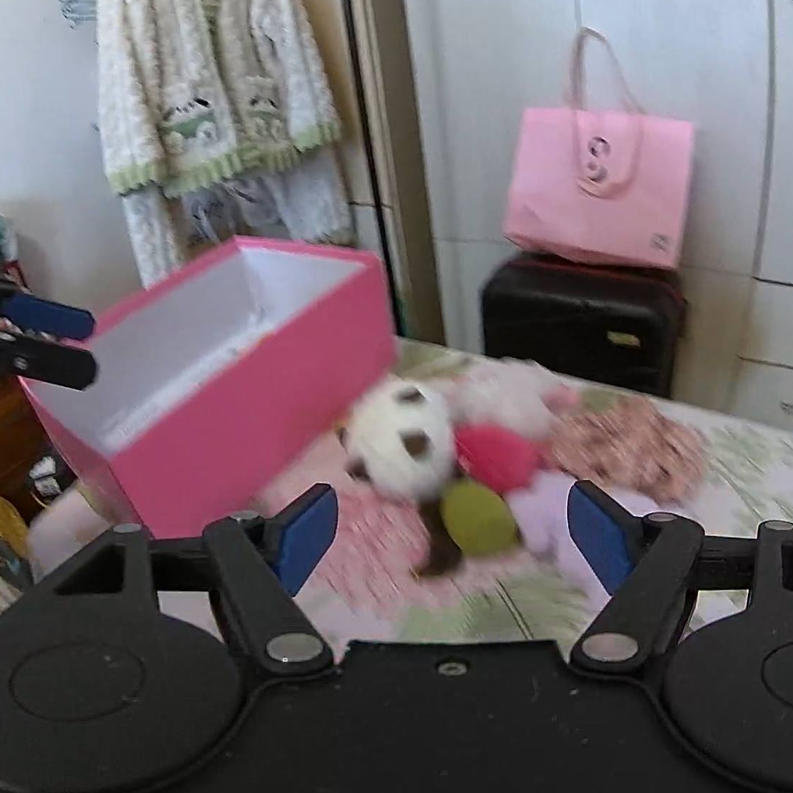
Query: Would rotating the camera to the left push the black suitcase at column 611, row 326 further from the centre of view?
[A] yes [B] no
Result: A
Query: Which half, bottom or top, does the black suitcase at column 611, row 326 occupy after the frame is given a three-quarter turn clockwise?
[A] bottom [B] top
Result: B
